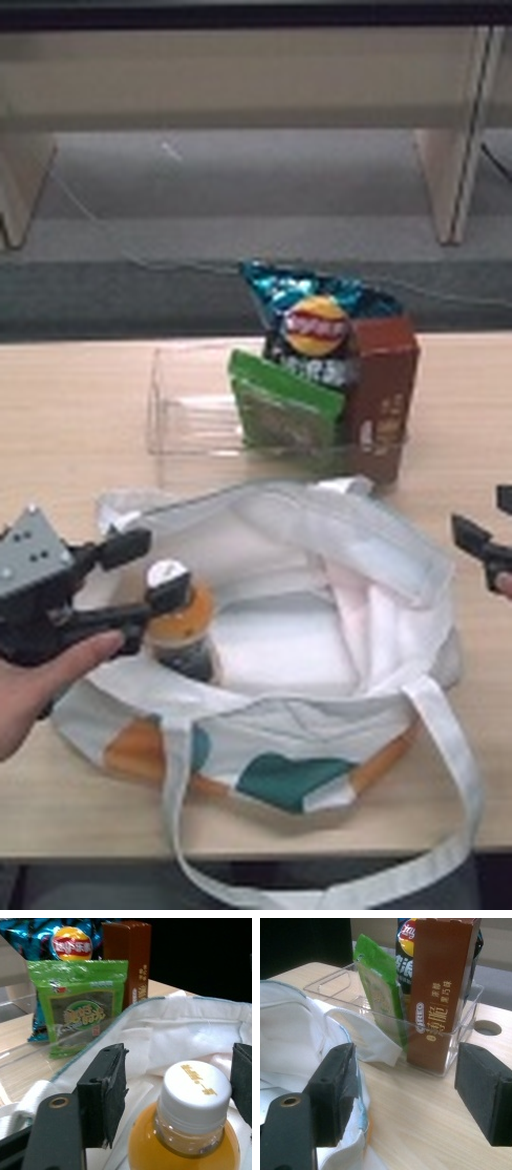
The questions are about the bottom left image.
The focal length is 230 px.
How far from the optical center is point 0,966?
1.462 metres

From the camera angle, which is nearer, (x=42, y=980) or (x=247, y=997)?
(x=42, y=980)

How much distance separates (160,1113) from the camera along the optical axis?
0.291ft

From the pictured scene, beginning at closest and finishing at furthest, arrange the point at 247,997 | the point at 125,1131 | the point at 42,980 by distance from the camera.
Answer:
the point at 125,1131, the point at 42,980, the point at 247,997

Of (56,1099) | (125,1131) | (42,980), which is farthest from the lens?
(42,980)

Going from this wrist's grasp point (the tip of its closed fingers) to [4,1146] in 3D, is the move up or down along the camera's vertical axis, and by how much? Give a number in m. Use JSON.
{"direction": "down", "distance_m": 0.020}

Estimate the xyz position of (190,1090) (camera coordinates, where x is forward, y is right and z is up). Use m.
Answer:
(0.078, 0.023, -0.016)

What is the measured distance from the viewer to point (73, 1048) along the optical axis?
12.03 inches

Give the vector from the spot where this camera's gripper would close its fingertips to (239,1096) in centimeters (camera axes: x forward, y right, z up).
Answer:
(-2.4, 1.9, -1.4)

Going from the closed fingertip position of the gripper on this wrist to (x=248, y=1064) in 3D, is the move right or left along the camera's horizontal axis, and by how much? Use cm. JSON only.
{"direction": "right", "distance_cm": 1.9}

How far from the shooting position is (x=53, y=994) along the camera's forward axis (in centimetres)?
29.5

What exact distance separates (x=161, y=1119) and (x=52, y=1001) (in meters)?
0.252

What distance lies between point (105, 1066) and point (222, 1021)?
0.237 metres

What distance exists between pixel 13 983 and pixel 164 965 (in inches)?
37.61

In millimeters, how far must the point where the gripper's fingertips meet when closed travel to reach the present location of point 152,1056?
162

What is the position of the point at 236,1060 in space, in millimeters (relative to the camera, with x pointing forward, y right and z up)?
(90, 46, -7)

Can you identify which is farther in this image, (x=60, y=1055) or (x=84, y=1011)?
(x=84, y=1011)

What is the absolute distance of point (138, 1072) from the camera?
0.904 ft

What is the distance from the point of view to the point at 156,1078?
0.316m

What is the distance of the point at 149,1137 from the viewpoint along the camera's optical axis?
0.097m

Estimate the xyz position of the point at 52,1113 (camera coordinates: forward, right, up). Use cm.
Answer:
(6.6, -1.9, -1.9)

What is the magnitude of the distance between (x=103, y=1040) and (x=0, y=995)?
2290 mm

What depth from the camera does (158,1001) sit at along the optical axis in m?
0.229

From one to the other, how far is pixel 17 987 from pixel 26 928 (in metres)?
1.646

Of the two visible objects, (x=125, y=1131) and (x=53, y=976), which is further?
(x=53, y=976)

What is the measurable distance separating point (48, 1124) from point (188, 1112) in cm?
4.3

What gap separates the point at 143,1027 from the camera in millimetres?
251
